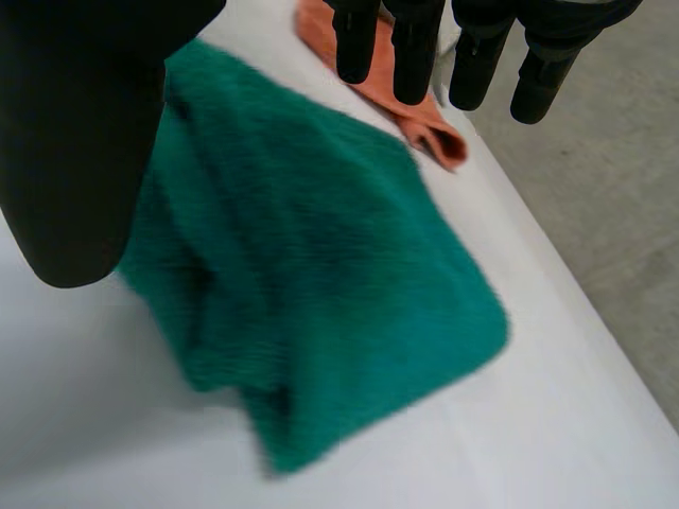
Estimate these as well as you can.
Q: Tell me the distance from the viewpoint to the spot at 455,121. (in mm) No need to be exact. Tell me briefly.
A: Around 768 millimeters.
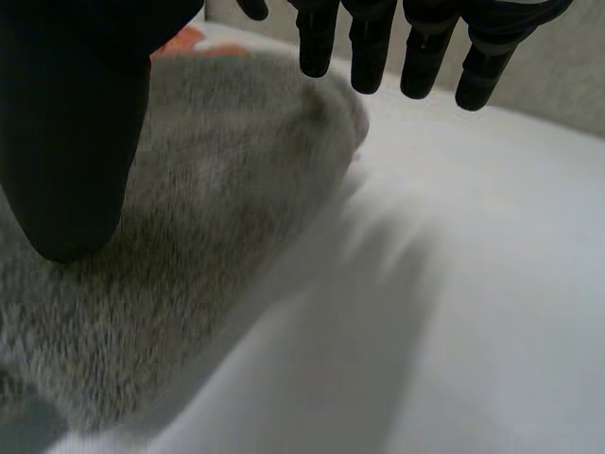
Q: Tell me the distance from the viewpoint to the spot at 376,307. (in mm) No need to be exact. Tell me briefly.
A: Around 188 millimeters.
